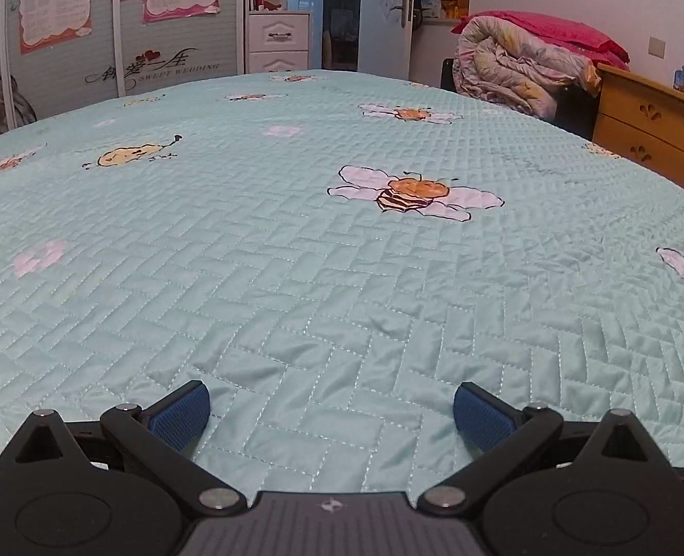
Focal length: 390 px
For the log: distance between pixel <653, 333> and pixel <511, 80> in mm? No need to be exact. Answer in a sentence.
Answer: distance from pixel <653, 333> to pixel <511, 80> is roughly 1362 mm
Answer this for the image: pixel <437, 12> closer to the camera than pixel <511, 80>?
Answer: No.
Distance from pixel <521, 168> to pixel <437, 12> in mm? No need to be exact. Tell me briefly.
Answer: Straight-line distance, pixel <437, 12> to pixel <521, 168>: 2484 mm.
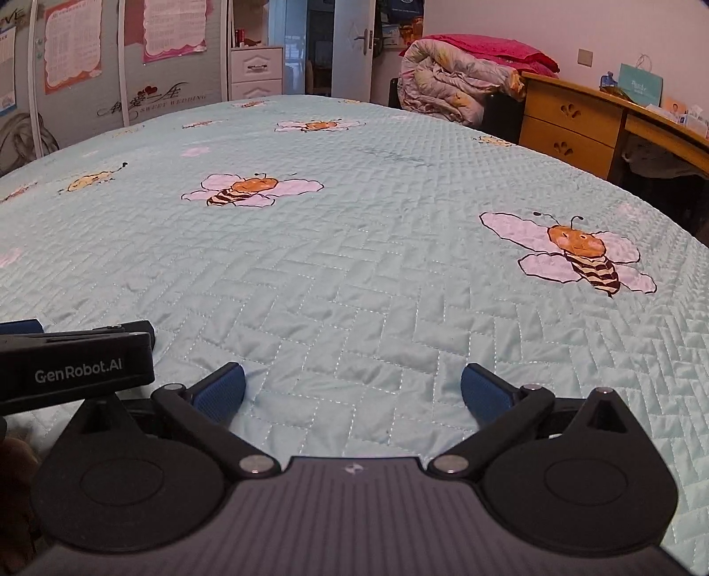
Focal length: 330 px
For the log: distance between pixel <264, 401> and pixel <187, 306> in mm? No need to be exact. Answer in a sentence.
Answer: distance from pixel <264, 401> to pixel <187, 306> is roughly 84 mm
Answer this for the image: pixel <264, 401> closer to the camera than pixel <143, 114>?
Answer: Yes.
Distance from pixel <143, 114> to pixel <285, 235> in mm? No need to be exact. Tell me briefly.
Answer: Straight-line distance, pixel <285, 235> to pixel <143, 114>: 2163 mm.
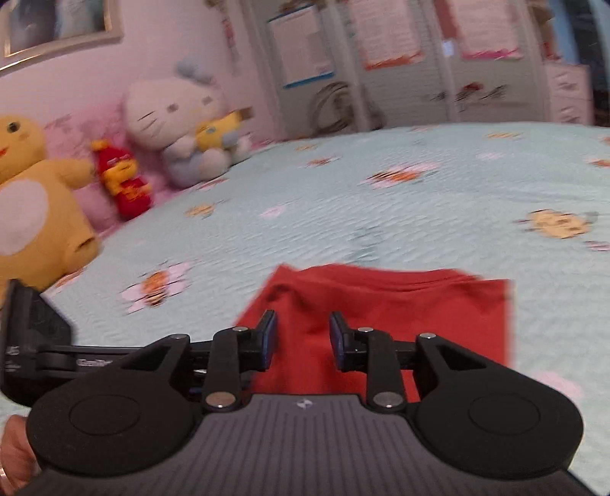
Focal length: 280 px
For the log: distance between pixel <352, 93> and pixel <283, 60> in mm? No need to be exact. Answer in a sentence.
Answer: distance from pixel <352, 93> to pixel <283, 60> is roughly 610 mm
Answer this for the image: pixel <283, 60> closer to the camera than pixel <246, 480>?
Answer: No.
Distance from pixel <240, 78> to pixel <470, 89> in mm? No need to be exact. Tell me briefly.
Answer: Straight-line distance, pixel <470, 89> to pixel <240, 78>: 1763 mm.
